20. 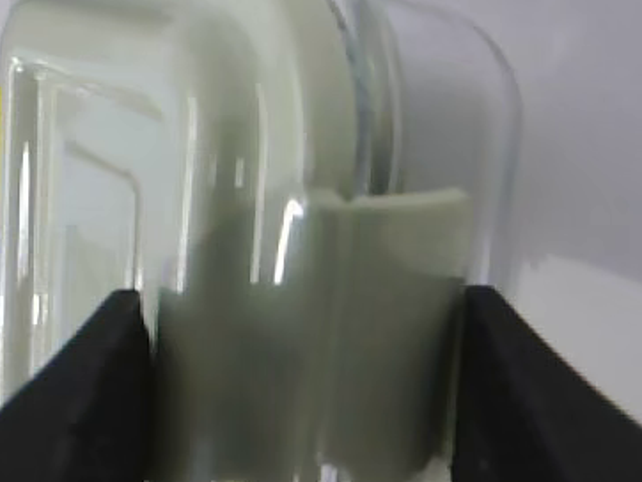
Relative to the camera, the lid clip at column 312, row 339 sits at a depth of 10.0 centimetres.
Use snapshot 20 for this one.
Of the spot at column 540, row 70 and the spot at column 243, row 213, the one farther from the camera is the spot at column 540, row 70.
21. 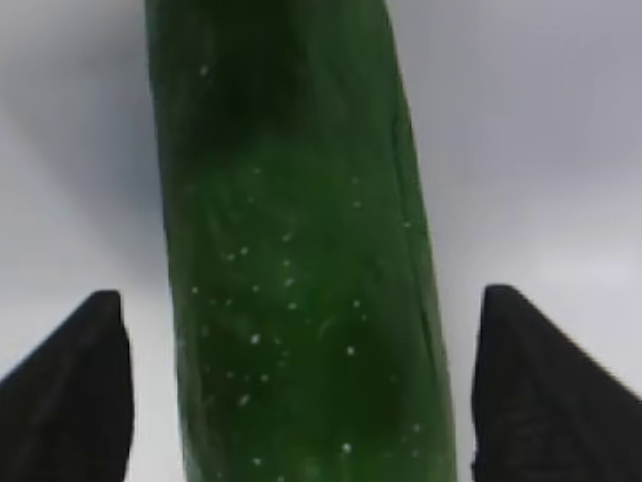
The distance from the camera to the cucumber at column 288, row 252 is 13.5 centimetres.
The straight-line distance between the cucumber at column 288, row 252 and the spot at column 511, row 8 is 8.3 centimetres.
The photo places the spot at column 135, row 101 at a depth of 17.7 centimetres.
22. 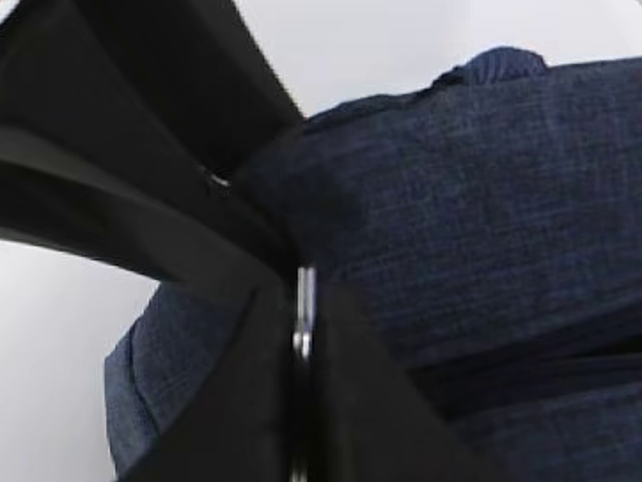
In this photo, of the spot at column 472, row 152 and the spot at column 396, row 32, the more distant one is the spot at column 396, row 32.
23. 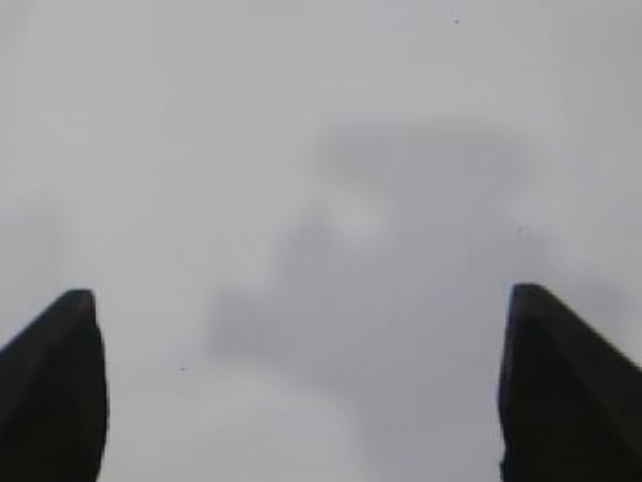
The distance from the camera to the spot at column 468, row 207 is 39.1 centimetres.
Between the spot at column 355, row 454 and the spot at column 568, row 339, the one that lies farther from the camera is the spot at column 355, row 454.
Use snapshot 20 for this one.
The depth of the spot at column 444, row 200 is 10.0 centimetres.
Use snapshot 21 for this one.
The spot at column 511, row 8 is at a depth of 18.2 centimetres.
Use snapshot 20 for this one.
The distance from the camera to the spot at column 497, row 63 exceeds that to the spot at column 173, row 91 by 4.9 centimetres.
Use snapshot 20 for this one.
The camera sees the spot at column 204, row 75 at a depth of 10.0 centimetres.
